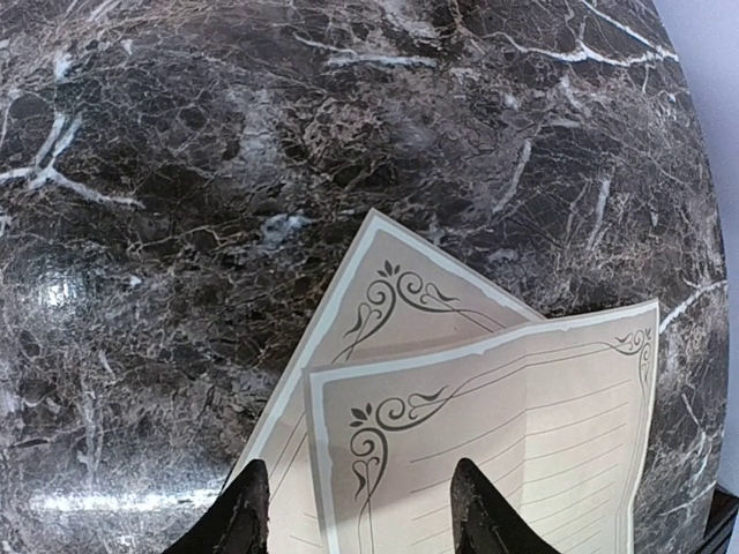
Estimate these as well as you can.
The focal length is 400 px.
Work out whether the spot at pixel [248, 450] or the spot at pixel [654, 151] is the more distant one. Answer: The spot at pixel [654, 151].
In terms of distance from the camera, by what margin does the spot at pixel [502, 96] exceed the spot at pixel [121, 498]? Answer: 1.7 inches.
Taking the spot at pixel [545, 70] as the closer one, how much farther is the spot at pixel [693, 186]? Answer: 1.1 inches.
